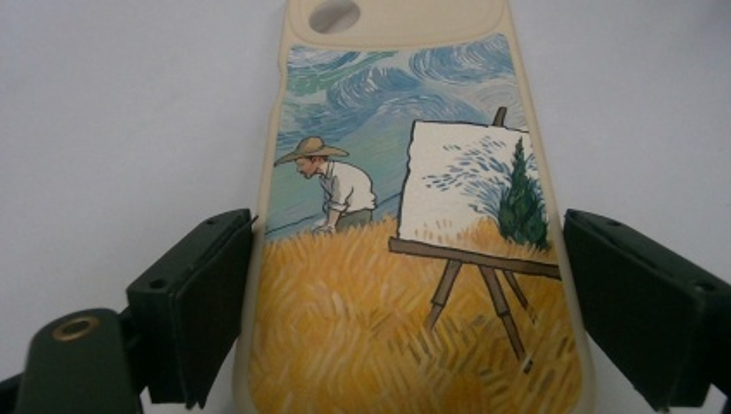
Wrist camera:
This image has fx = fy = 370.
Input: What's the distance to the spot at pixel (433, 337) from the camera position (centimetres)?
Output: ~7.4 centimetres
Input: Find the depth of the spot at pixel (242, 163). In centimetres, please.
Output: ~13.1 centimetres
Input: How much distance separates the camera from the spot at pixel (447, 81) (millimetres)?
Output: ~101 millimetres
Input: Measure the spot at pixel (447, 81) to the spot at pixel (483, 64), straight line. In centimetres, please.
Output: ~1.2 centimetres
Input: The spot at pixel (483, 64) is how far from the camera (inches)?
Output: ~4.1 inches
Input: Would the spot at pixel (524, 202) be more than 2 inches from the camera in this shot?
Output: Yes
